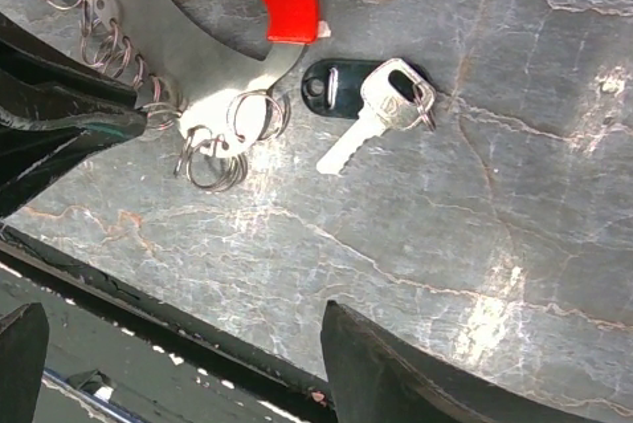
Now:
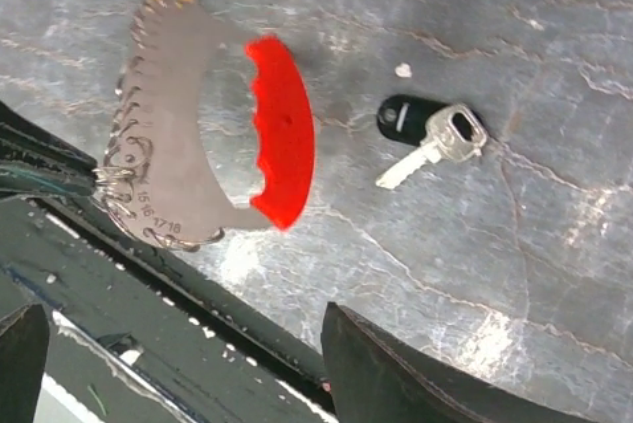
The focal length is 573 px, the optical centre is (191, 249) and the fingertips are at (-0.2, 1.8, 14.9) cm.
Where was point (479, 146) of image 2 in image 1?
[426, 107]
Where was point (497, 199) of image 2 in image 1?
[462, 166]
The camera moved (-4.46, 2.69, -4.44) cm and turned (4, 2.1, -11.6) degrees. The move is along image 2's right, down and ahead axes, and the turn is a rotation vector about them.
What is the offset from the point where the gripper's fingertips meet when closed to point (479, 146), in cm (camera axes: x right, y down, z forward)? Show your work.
In image 1: (426, 107)
Lens distortion: small
Without the rotation = (426, 107) rotated by (-4, -2.1, 11.6) degrees = (418, 197)
Shift in x = 418 - 479 = -61 px
Pixels from centre = 418 - 191 = 227 px
Depth = (focal length * move right - pixels from centre * move ahead) / shift = (573 * (-4.46) - 227 * (-4.44)) / (-61) = (-2555.58 - (-1007.88)) / (-61) = -1547.7 / (-61) = 25.4 cm
Right of the camera = (x - centre x) * depth / focal length = (479 - 191) * 25.4 / 573 = 12.8 cm
Down from the camera = (y - centre y) * depth / focal length = (146 - 249) * 25.4 / 573 = -4.6 cm
Offset = (right, down, depth) - fingertips = (12.8, -4.6, 25.4) - (-0.2, 1.8, 14.9) = (13.0, -6.4, 10.5) cm
Is that point where the fingertips would close? no
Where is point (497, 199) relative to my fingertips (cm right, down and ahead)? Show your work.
In image 1: (462, 166)
Lens distortion: small
Without the rotation = (462, 166) rotated by (-4, -2.1, 11.6) degrees = (443, 260)
Shift in y = 260 - 199 = 61 px
Pixels from centre = 260 - 249 = 11 px
Depth = (focal length * move down - pixels from centre * move ahead) / shift = (573 * 2.69 - 11 * (-4.44)) / 61 = (1541.37 - (-48.84)) / 61 = 1590.21 / 61 = 26.1 cm
Right of the camera: about 14.1 cm
Down from the camera: about -2.3 cm
Offset = (right, down, depth) - fingertips = (14.1, -2.3, 26.1) - (-0.2, 1.8, 14.9) = (14.3, -4.1, 11.2) cm
Is that point where the fingertips would close? no
